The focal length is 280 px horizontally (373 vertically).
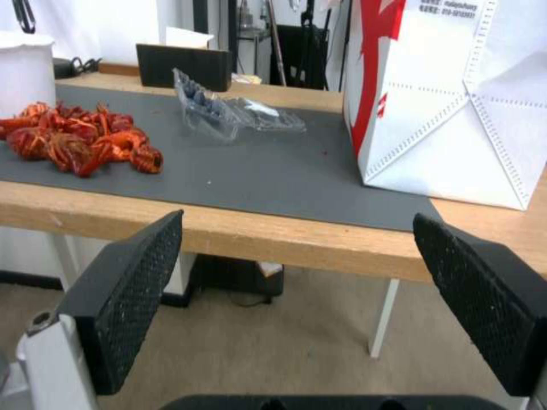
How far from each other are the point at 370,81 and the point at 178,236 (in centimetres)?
29.8

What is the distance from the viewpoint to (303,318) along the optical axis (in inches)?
52.41

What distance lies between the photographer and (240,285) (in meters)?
1.335

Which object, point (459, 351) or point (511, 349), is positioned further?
point (459, 351)

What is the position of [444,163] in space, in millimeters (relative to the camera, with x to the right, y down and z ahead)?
(194, -38, 315)

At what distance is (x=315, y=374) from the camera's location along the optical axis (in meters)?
1.141

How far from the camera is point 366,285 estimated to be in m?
1.511

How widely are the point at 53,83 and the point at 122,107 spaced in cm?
11.1

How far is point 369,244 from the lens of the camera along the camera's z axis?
256mm

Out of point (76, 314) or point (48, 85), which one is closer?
point (76, 314)

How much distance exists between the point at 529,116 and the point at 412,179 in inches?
4.64

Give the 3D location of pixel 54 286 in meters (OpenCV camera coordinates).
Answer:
(-1.074, 0.288, 1.350)

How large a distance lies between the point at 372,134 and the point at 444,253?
0.802 feet

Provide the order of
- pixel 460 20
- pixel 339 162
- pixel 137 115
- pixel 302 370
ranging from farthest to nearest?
1. pixel 302 370
2. pixel 137 115
3. pixel 339 162
4. pixel 460 20

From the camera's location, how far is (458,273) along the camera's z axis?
0.290ft

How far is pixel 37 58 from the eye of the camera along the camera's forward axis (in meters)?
0.430

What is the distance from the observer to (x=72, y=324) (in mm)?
67

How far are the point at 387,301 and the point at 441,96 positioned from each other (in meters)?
0.892

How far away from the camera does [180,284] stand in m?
1.253

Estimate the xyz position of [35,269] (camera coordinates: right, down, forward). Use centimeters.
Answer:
(-115.1, 22.0, 133.3)

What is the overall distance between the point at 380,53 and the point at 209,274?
119.8 cm

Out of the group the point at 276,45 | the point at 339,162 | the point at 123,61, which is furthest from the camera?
the point at 276,45

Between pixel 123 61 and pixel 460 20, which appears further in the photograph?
pixel 123 61
